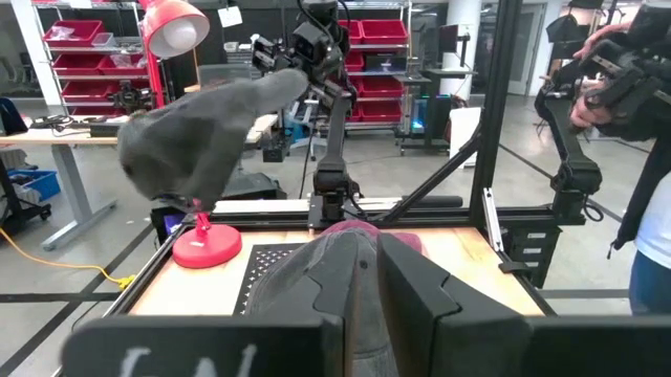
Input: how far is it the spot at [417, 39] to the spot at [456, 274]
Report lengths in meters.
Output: 3.64 meters.
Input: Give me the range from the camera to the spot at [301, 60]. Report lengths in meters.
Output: 0.58 meters.
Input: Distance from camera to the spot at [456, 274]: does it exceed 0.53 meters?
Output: Yes.
